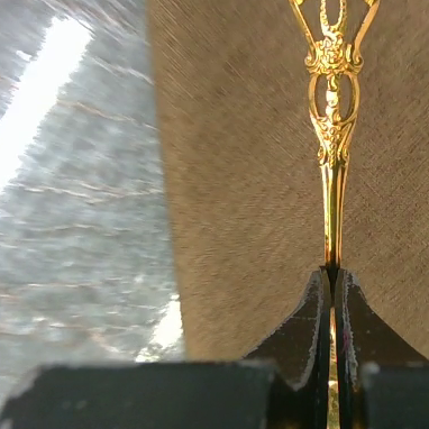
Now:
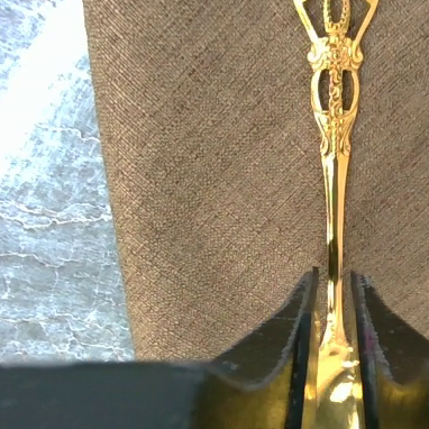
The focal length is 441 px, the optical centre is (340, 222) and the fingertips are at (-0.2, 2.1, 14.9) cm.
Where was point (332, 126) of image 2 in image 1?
[330, 133]
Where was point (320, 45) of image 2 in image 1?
[317, 49]
